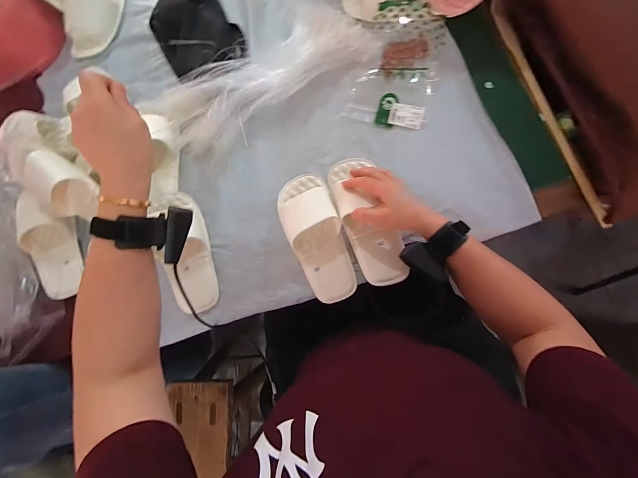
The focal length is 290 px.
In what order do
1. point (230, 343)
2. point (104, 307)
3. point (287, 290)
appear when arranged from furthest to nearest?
point (230, 343), point (287, 290), point (104, 307)

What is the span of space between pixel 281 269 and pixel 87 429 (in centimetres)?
33.0

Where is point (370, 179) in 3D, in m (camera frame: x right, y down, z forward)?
(0.083, -0.096, 0.474)

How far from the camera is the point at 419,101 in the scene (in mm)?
549

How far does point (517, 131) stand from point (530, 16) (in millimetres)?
189

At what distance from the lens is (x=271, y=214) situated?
553 millimetres

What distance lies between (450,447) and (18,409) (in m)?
0.69

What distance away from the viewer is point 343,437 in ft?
0.83

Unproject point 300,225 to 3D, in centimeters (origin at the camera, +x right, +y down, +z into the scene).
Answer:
(-3.3, -2.4, 51.5)

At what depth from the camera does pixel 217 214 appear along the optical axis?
568 millimetres

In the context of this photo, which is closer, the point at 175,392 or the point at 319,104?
the point at 319,104

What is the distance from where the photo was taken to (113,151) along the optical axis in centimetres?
31.5

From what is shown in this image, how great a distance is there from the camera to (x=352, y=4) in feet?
1.94

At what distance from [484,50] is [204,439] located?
40.23 inches

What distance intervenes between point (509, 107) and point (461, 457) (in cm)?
59.2

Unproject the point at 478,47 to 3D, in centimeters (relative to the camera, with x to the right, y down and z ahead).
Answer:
(31.3, -37.7, 57.8)

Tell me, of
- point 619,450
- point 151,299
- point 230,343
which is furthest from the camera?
point 230,343

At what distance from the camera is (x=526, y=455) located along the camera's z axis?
8.18 inches

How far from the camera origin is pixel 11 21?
0.61 meters

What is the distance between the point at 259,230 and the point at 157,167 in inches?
9.75

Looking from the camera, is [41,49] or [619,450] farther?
[41,49]

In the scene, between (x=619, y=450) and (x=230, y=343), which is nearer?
(x=619, y=450)

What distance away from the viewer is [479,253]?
401mm
